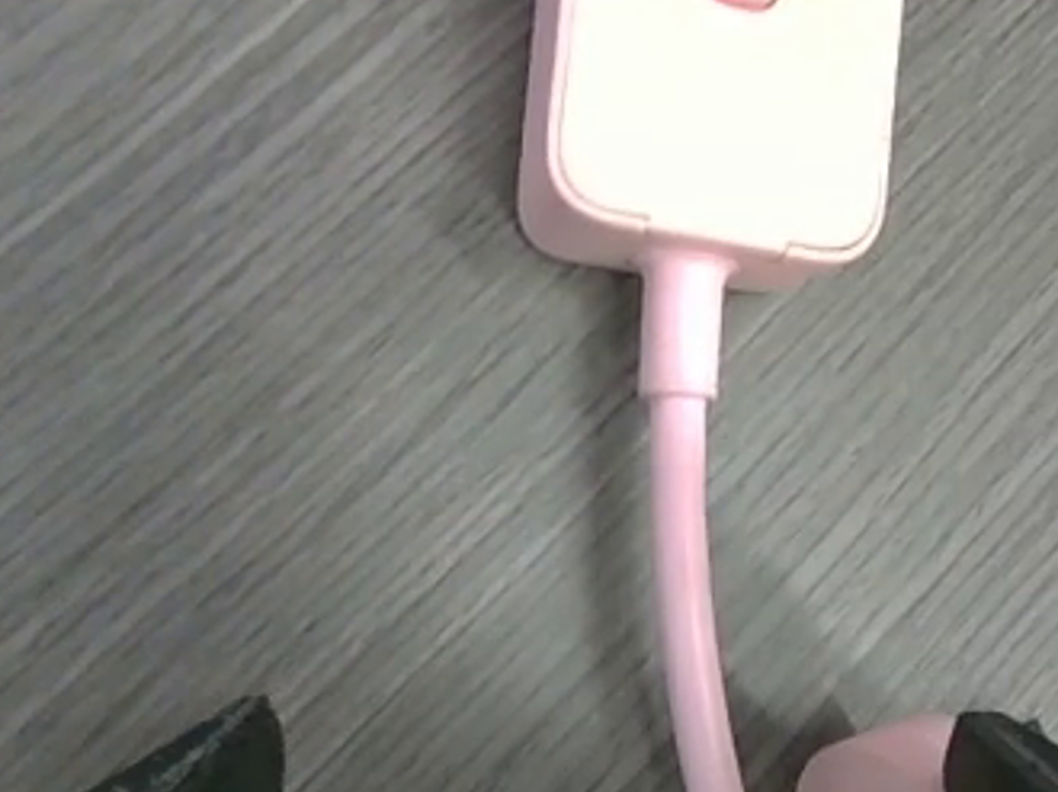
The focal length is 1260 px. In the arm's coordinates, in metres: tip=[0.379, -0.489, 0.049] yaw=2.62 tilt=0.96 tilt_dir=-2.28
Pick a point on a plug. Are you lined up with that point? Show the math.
Plug: pixel (710, 72)
Where the gripper would land if lowered straight down: (580, 717)
Offset right in the image: about 0.008 m
Offset up in the image: about 0.078 m
Image right, in the arm's axes = (cos(yaw), sin(yaw)) = (cos(2.62), sin(2.62)) = (-0.867, 0.498)
Image up, in the arm's axes = (-sin(yaw), cos(yaw)) = (-0.498, -0.867)
Move = offset right * image right + offset up * image up = 0.008 * (-0.867, 0.498) + 0.078 * (-0.498, -0.867) = (-0.046, -0.064) m
Target = tip + move = (0.379, -0.489) + (-0.046, -0.064) = (0.333, -0.553) m
Length of the move = sqrt((-0.046)^2 + (-0.064)^2) = 0.079 m
Lined up (within 0.02 m)? 0.079 >= 0.02, so no
